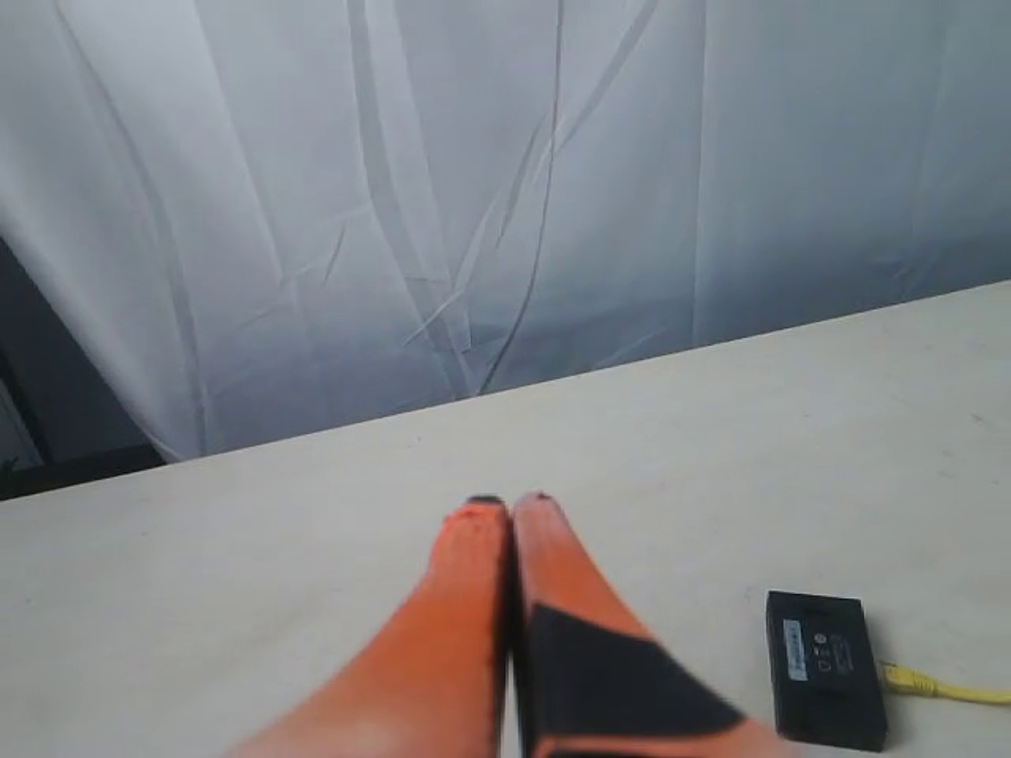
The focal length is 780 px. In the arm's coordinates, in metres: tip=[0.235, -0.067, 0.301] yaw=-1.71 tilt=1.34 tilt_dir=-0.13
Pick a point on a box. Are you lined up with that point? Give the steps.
Box: at (822, 665)
Going straight down, the gripper lands: below the picture
Offset right in the picture ≈ 0.159 m
Offset up in the picture ≈ 0.179 m
Picture right, in the arm's axes = (cos(yaw), sin(yaw)) = (cos(-1.71), sin(-1.71)) = (-0.139, -0.990)
Picture up, in the arm's axes = (-sin(yaw), cos(yaw)) = (0.990, -0.139)
Move = offset right * picture right + offset up * picture up = 0.159 * (-0.139, -0.990) + 0.179 * (0.990, -0.139) = (0.155, -0.182) m
Target = tip + move = (0.235, -0.067) + (0.155, -0.182) = (0.390, -0.249) m
Length of the move = sqrt(0.155^2 + (-0.182)^2) = 0.239 m
Lined up (within 0.02 m)? 0.239 >= 0.02, so no
